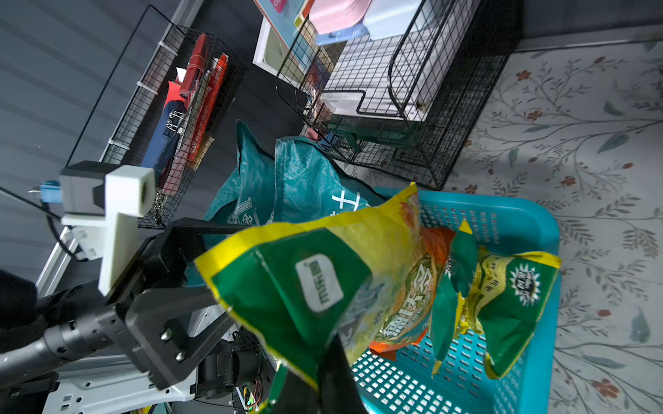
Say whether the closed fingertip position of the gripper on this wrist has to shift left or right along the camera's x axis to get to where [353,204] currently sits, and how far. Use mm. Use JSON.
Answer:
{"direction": "right", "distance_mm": 32}

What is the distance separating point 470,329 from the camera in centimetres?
31.3

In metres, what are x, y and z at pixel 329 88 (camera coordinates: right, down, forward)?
(0.012, -0.170, 0.369)

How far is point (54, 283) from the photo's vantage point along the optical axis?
50.4 centimetres

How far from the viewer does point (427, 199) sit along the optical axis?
0.998ft

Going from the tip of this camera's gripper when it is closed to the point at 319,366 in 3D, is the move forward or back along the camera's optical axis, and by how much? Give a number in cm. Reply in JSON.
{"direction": "back", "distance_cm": 2.8}

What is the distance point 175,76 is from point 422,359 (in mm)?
699

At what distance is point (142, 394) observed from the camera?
0.38m

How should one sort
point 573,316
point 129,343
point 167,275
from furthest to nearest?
point 573,316 → point 167,275 → point 129,343

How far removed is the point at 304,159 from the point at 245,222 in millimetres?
123

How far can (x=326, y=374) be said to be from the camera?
6.7 centimetres

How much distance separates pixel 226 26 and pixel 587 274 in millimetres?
773

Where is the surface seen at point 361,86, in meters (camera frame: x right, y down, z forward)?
(0.053, -0.146, 0.312)

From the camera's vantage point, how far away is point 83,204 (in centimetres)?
15.4

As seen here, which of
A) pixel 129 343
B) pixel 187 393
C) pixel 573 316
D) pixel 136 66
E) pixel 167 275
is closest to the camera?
pixel 129 343

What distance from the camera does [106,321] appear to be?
0.511 ft

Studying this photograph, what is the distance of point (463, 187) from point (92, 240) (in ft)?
1.48

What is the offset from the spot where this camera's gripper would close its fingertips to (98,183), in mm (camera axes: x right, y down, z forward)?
(-148, -62, 58)

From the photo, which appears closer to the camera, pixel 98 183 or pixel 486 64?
pixel 98 183

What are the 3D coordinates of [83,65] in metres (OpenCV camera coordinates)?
(-0.454, -0.245, 0.442)

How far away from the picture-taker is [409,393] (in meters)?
0.31

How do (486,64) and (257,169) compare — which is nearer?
(257,169)

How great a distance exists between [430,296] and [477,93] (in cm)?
35.5

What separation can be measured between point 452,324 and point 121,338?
0.824 ft

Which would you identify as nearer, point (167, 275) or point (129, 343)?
point (129, 343)

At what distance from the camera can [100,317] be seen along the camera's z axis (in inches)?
6.10

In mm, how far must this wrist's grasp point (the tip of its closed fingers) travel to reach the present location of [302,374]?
32
